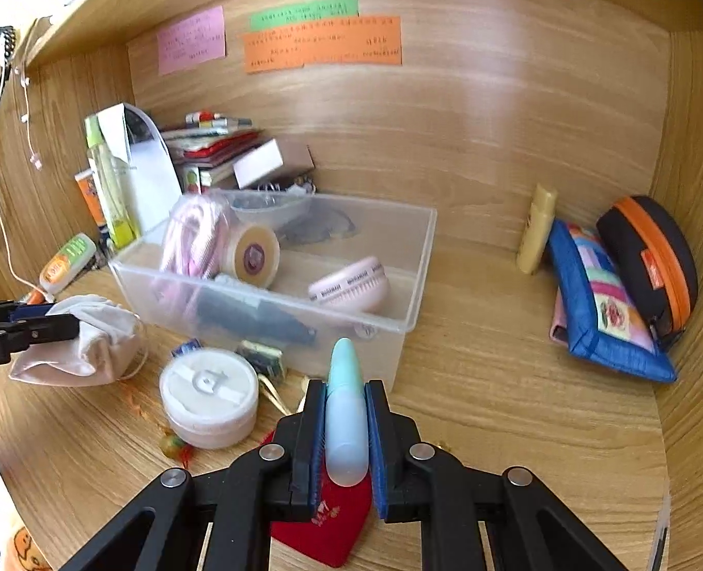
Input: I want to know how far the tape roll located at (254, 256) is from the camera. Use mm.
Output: Close to 279 mm.
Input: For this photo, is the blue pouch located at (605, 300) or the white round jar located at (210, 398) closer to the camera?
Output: the white round jar
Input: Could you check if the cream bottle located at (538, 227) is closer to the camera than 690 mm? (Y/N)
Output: Y
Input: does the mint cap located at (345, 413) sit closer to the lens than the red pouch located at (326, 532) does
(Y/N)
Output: Y
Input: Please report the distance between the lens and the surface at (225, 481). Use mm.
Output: About 60 mm.
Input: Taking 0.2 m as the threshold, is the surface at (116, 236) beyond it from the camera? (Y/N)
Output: Y
